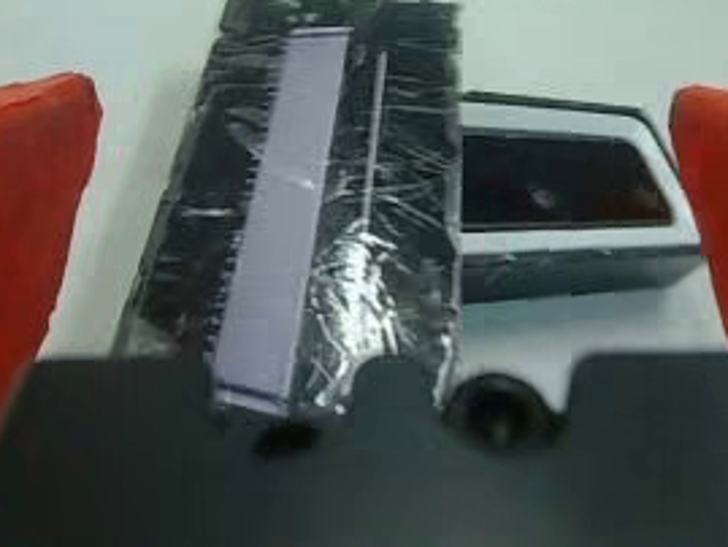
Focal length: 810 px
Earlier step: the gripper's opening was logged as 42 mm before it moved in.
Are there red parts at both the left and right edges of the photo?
Yes, on both sides.

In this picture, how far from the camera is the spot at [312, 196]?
Roughly 15.1 cm.

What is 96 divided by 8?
96 divided by 8 is 12.

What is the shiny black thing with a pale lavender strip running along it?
It looks like a flat black item in clear, crinkly plastic wrapping.

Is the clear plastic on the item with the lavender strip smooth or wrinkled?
The plastic is wrinkled.

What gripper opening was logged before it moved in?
The logged gripper opening was 42 mm.

